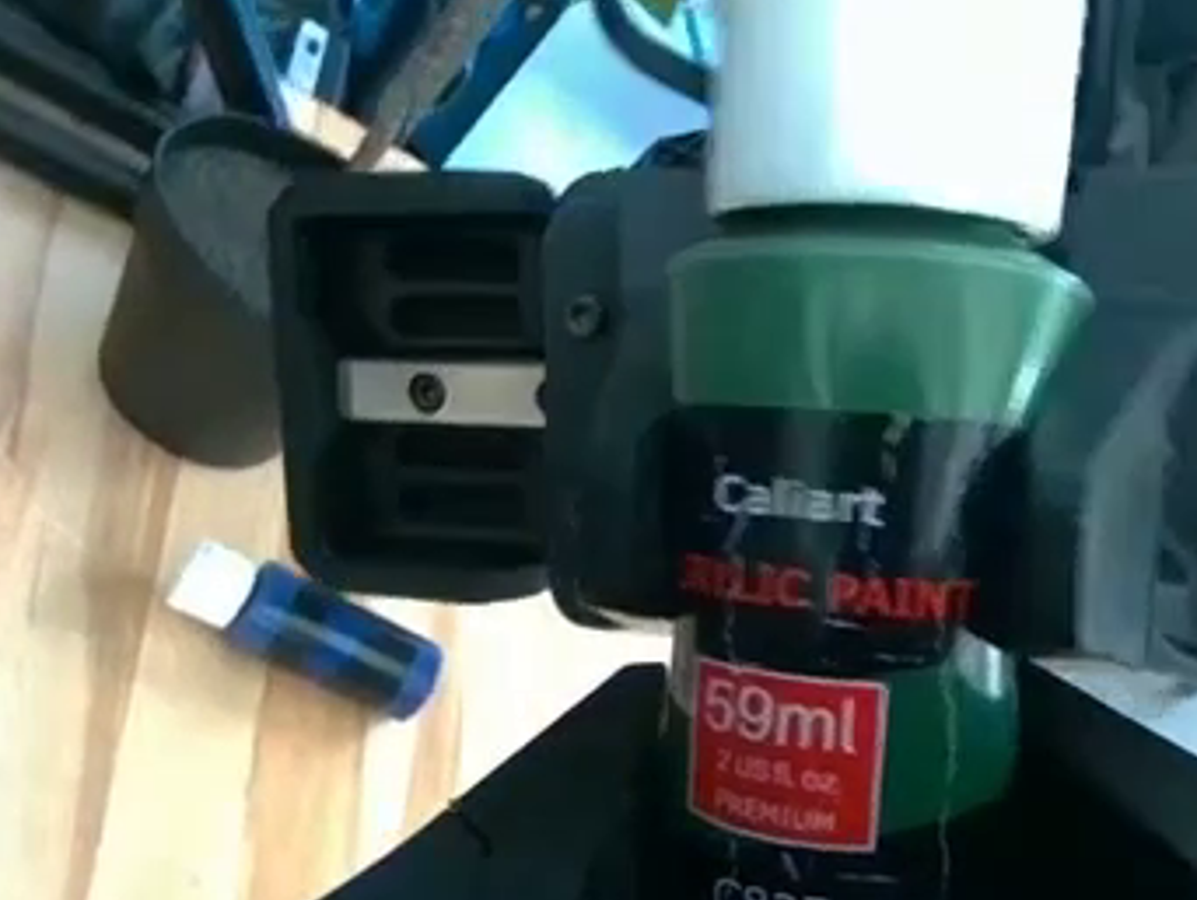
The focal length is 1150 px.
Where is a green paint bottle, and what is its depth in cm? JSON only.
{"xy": [876, 313], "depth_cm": 7.6}
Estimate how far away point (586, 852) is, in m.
0.069
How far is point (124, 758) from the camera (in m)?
0.373
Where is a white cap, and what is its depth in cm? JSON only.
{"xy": [901, 8], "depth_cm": 7.6}
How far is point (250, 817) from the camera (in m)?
0.392
